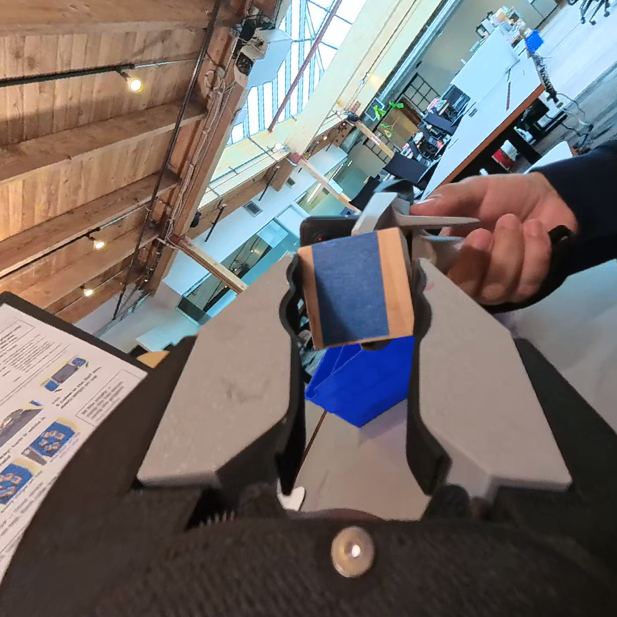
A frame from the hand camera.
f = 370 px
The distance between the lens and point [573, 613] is 1.6 inches.
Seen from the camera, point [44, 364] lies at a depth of 23.4 inches.
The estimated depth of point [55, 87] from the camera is 130.8 inches.
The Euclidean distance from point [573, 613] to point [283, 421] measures 2.0 inches.
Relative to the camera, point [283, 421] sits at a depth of 2.9 inches.
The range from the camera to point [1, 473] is 19.8 inches.
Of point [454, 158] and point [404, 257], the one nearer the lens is point [404, 257].
